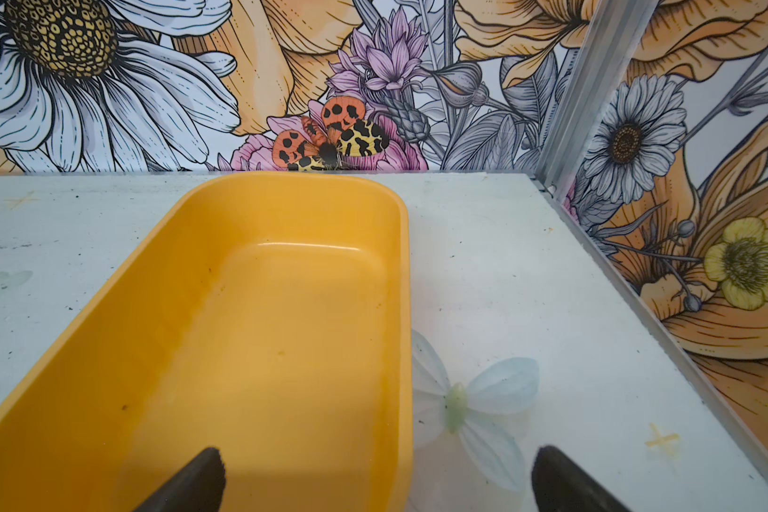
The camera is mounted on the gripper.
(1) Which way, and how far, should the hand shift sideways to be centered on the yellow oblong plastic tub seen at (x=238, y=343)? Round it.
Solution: left: 10 centimetres
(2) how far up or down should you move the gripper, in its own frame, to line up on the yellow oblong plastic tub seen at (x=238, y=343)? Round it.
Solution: down: 5 centimetres
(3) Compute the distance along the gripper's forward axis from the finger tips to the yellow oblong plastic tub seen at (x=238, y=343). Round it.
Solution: about 12 centimetres
